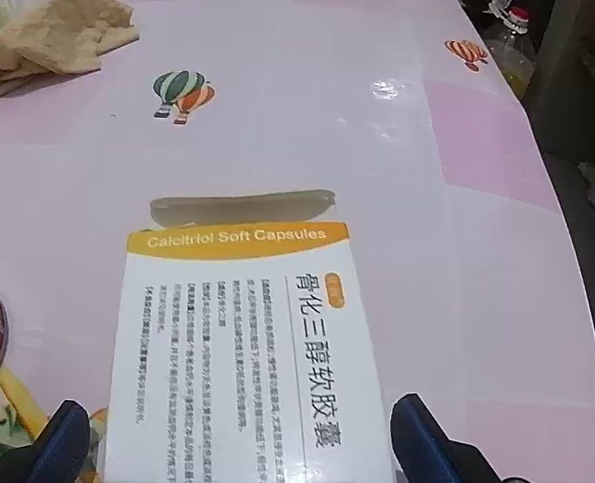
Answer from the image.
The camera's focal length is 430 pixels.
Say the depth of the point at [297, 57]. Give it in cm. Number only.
26.1
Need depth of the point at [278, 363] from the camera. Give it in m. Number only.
0.106
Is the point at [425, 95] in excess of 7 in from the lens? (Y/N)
Y
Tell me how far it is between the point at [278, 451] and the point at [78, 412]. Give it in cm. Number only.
5.3
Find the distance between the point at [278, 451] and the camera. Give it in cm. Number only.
9.1
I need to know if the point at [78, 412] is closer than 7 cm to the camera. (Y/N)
N
